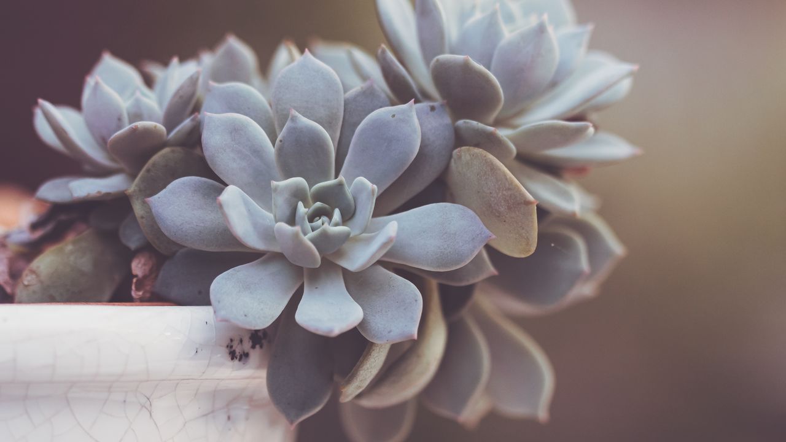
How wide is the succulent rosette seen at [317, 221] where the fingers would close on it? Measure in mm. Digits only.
78
